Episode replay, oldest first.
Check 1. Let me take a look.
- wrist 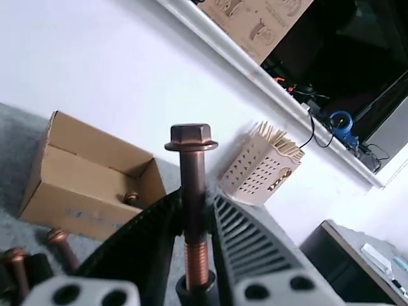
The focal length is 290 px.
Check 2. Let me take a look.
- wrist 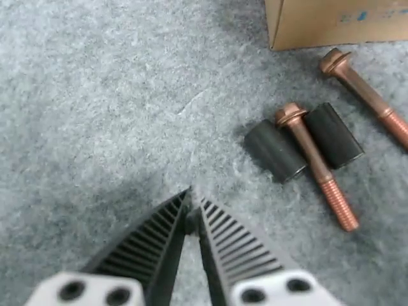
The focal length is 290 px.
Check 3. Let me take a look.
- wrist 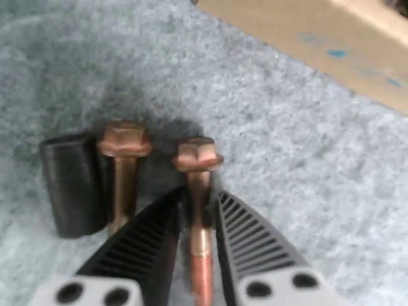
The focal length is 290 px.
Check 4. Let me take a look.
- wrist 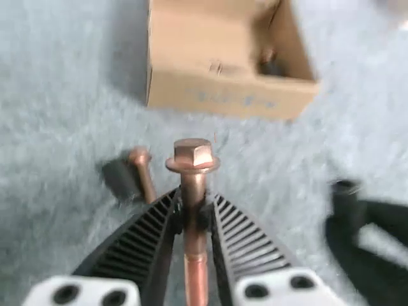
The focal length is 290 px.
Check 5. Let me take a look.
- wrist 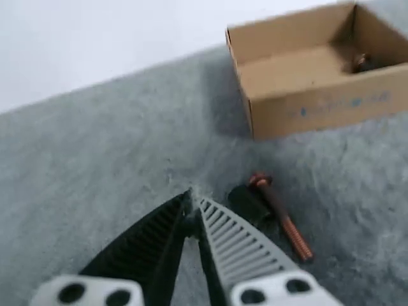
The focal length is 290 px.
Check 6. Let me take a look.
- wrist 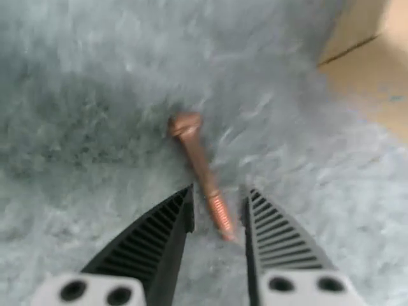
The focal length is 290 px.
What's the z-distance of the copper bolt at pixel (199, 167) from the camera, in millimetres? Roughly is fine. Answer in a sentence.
The distance from the camera to the copper bolt at pixel (199, 167) is 151 millimeters.

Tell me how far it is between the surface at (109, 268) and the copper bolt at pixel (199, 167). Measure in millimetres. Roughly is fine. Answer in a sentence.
Measured in 3D, the distance from the surface at (109, 268) to the copper bolt at pixel (199, 167) is 77 millimeters.

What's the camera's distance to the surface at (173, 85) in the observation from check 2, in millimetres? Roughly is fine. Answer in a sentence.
Looking through the camera, the surface at (173, 85) in the observation from check 2 is about 181 millimeters away.

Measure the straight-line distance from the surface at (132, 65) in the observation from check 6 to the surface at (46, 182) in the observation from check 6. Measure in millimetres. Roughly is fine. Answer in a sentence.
The surface at (132, 65) in the observation from check 6 and the surface at (46, 182) in the observation from check 6 are 71 millimeters apart.

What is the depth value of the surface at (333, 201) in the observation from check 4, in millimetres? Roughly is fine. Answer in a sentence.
The photo places the surface at (333, 201) in the observation from check 4 at a depth of 155 millimeters.

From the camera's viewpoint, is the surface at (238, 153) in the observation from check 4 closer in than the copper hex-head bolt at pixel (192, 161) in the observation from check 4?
No.

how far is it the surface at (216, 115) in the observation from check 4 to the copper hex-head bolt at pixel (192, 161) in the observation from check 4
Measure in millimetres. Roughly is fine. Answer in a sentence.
The distance of the surface at (216, 115) in the observation from check 4 from the copper hex-head bolt at pixel (192, 161) in the observation from check 4 is about 166 millimeters.

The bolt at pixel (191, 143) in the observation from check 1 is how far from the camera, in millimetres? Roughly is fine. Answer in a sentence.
The depth of the bolt at pixel (191, 143) in the observation from check 1 is 114 millimeters.

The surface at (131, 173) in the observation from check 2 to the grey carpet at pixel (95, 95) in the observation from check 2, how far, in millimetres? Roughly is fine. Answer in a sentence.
The distance separating the surface at (131, 173) in the observation from check 2 and the grey carpet at pixel (95, 95) in the observation from check 2 is roughly 58 millimeters.

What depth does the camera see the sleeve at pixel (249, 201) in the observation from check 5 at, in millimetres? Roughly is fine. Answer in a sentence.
The camera sees the sleeve at pixel (249, 201) in the observation from check 5 at a depth of 206 millimeters.

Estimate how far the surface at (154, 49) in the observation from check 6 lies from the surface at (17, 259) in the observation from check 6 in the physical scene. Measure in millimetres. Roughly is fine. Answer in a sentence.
The 3D distance between the surface at (17, 259) in the observation from check 6 and the surface at (154, 49) in the observation from check 6 comes to 119 millimeters.

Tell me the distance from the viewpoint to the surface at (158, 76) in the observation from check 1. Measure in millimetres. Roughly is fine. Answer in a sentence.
The surface at (158, 76) in the observation from check 1 is at a depth of 496 millimeters.

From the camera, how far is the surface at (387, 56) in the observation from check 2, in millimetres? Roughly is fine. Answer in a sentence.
The estimated depth of the surface at (387, 56) in the observation from check 2 from the camera is 172 millimeters.

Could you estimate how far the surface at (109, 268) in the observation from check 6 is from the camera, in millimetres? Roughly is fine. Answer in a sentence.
In camera coordinates, the surface at (109, 268) in the observation from check 6 has a depth of 82 millimeters.

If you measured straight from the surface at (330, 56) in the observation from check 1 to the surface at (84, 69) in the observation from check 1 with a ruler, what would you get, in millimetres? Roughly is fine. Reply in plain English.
Straight-line distance, the surface at (330, 56) in the observation from check 1 to the surface at (84, 69) in the observation from check 1: 982 millimeters.

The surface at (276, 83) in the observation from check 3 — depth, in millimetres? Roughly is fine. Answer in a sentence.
The depth of the surface at (276, 83) in the observation from check 3 is 100 millimeters.

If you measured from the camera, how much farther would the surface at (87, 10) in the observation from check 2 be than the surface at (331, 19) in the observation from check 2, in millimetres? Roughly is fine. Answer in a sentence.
Taking the surface at (331, 19) in the observation from check 2 as the reference, the surface at (87, 10) in the observation from check 2 is farther away by 50 millimeters.

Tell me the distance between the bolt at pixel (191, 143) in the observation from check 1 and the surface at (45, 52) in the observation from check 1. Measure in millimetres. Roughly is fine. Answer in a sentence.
The 3D distance between the bolt at pixel (191, 143) in the observation from check 1 and the surface at (45, 52) in the observation from check 1 comes to 371 millimeters.

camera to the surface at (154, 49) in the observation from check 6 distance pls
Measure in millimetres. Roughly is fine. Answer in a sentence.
The distance between the camera and the surface at (154, 49) in the observation from check 6 comes out to 155 millimeters.

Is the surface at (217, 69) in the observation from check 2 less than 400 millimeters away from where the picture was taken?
Yes.

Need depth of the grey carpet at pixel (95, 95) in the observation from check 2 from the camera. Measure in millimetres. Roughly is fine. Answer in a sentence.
The distance between the lens and the grey carpet at pixel (95, 95) in the observation from check 2 is 184 millimeters.

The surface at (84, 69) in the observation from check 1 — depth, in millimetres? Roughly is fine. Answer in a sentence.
The distance between the lens and the surface at (84, 69) in the observation from check 1 is 427 millimeters.

